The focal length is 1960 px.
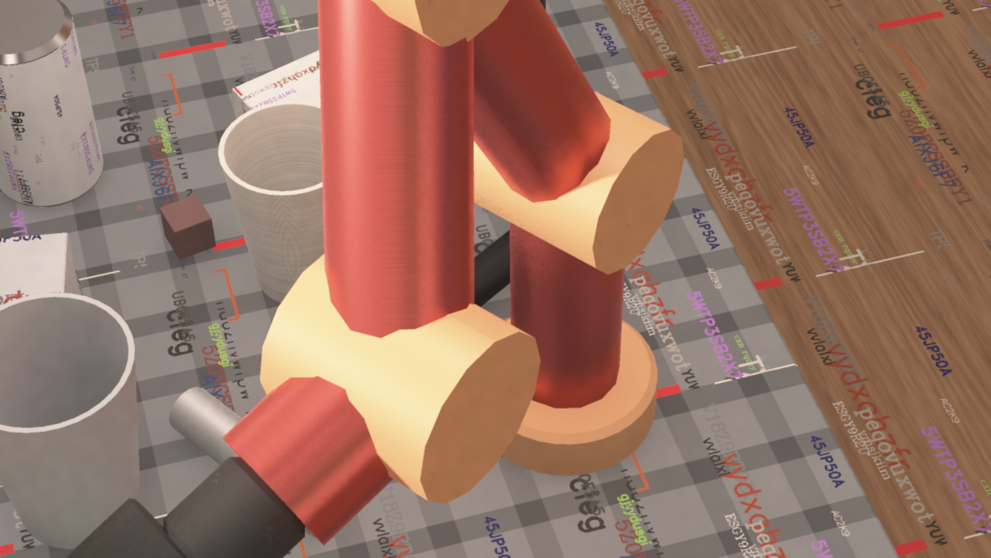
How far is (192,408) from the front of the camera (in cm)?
106.0

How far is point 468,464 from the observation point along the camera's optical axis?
778 millimetres

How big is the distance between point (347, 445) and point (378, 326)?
47mm

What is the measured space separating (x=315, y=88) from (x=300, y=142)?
0.109 metres

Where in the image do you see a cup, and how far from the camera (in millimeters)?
[278,164], 1139 millimeters

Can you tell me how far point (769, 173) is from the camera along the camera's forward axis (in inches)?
84.17

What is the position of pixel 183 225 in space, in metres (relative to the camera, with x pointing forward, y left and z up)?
(1.159, 0.185, 0.032)

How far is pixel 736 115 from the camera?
2.203 meters

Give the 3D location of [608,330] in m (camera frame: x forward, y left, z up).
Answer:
(1.012, -0.058, -0.027)

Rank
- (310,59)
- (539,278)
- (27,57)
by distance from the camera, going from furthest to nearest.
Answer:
(310,59) > (27,57) > (539,278)

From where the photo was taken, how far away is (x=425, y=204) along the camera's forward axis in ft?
2.424

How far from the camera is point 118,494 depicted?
1.011 meters

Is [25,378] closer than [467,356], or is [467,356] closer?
[467,356]

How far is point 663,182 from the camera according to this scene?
3.121ft

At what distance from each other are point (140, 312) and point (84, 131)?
12.2 cm

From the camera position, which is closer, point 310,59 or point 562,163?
point 562,163

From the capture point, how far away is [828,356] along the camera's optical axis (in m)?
1.956

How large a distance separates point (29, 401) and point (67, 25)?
23.6cm
